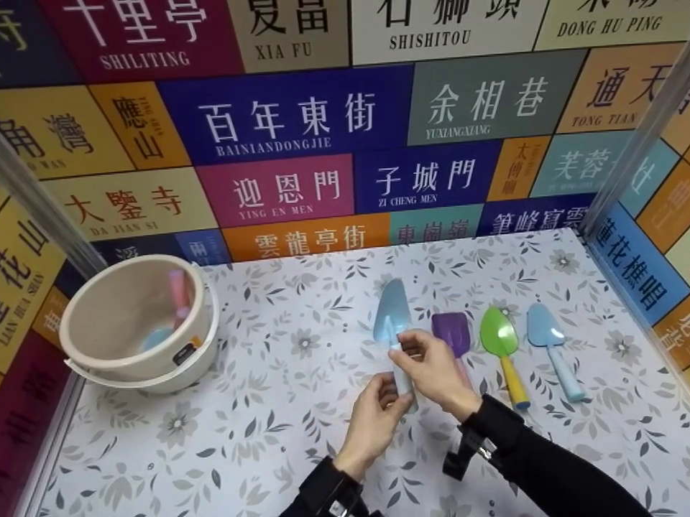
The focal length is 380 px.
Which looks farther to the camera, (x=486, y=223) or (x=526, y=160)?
(x=486, y=223)

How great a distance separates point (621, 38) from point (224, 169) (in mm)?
738

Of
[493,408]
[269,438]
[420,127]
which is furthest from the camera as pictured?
[420,127]

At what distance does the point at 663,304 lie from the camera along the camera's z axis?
0.77m

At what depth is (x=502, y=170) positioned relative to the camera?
813 millimetres

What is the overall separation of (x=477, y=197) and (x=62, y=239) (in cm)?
89.1

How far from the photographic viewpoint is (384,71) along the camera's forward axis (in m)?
0.62

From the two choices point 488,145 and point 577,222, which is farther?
point 577,222

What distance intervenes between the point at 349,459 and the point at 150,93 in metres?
0.62

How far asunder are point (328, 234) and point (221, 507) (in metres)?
0.57

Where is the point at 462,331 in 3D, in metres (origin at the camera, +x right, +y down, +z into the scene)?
(0.234, 0.144, 0.740)

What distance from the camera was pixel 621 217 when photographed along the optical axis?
0.86m

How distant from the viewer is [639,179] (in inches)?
31.10

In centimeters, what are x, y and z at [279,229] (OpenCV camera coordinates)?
(-15.0, -6.7, 88.9)

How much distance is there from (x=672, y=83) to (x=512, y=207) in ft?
1.18

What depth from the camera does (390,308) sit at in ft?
1.73

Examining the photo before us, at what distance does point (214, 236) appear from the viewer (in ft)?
2.90

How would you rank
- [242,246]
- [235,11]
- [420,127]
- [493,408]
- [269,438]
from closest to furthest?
[493,408]
[235,11]
[269,438]
[420,127]
[242,246]

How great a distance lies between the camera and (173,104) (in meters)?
0.64

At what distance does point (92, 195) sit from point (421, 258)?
2.291 ft

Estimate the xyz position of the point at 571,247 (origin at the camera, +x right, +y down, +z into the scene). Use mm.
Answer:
(550, -27, 892)

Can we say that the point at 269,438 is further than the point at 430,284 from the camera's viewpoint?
No

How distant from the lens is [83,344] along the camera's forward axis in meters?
0.65
